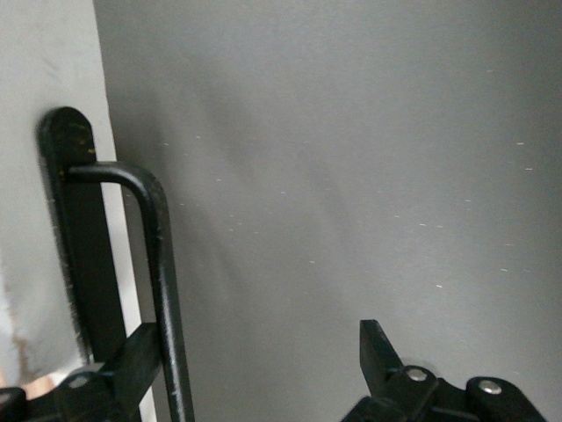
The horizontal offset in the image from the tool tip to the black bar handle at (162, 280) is 3.9 cm left.
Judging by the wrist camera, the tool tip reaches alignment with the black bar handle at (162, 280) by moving up.
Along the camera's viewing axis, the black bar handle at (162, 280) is 13.7 cm out.
